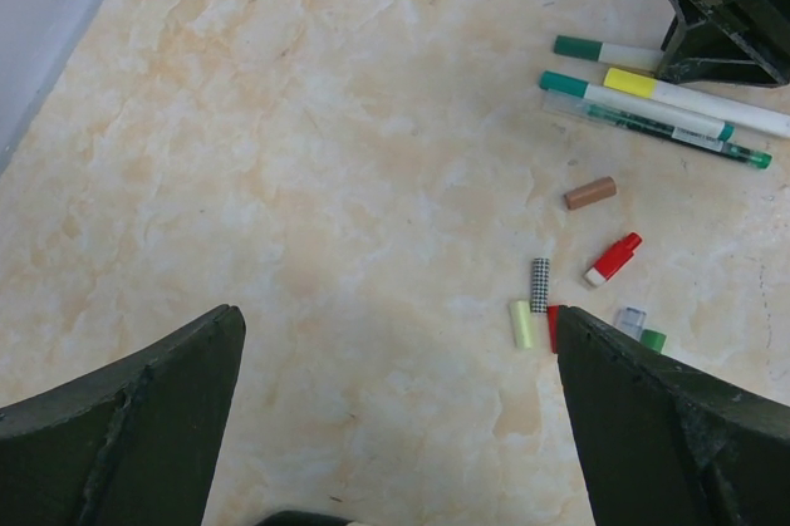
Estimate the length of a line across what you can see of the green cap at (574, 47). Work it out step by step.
Actual span ≈ 2.9 cm
Edge pixels: (556, 44), (599, 52)
Span in pixels = sqrt((599 - 556)^2 + (52 - 44)^2) = 44 px
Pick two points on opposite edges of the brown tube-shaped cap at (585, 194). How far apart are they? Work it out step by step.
Actual span ≈ 3.2 cm
Edge pixels: (565, 202), (615, 184)
Span in pixels = sqrt((615 - 565)^2 + (202 - 184)^2) = 53 px
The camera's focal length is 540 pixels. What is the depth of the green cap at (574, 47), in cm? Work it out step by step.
Distance = focal length * actual span / span in pixels = 540 * 2.9 / 44 = 35.6 cm
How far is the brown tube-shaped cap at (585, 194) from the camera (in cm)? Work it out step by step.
Distance = focal length * actual span / span in pixels = 540 * 3.2 / 53 = 32.6 cm
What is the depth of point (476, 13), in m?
0.388
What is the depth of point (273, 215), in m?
0.399
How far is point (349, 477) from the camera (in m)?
0.361
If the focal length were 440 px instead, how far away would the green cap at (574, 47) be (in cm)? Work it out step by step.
Distance = focal length * actual span / span in pixels = 440 * 2.9 / 44 = 29.0 cm
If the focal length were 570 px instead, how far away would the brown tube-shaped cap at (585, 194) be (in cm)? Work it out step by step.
Distance = focal length * actual span / span in pixels = 570 * 3.2 / 53 = 34.4 cm
